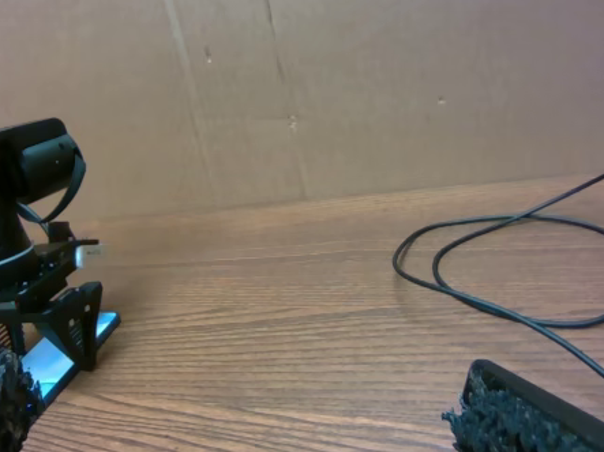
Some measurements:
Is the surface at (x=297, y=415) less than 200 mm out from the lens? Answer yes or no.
no

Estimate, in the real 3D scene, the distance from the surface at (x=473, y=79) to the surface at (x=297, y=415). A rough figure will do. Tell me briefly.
roughly 437 mm

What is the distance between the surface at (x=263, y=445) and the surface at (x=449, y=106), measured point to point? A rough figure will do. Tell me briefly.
Roughly 449 mm.

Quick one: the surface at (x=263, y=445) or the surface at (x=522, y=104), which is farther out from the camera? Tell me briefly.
Probably the surface at (x=522, y=104).

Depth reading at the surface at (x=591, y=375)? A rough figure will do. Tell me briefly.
About 312 mm from the camera.

